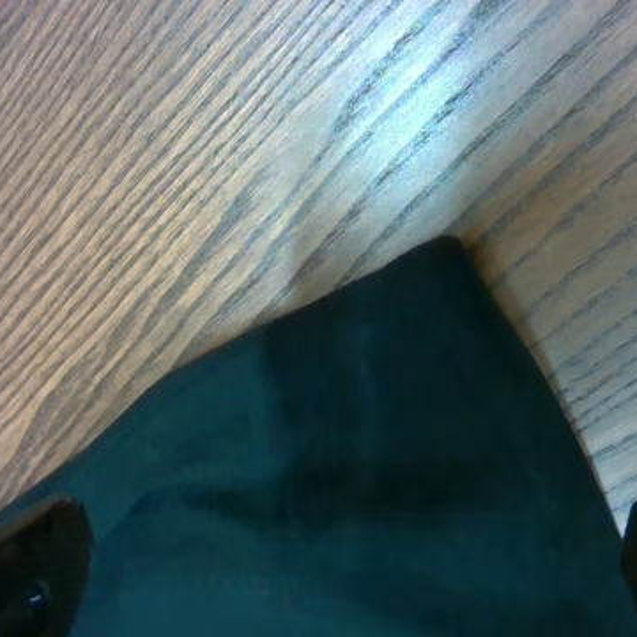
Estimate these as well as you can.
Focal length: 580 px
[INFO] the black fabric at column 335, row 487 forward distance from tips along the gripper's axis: 7.1 cm.
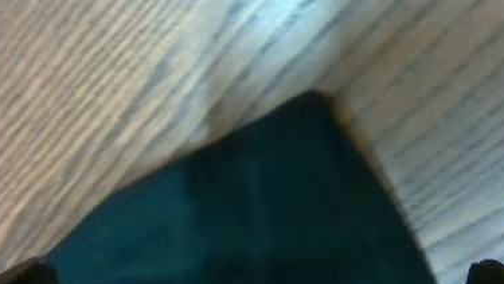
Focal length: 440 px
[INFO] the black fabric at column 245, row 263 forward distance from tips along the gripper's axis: 7.3 cm.
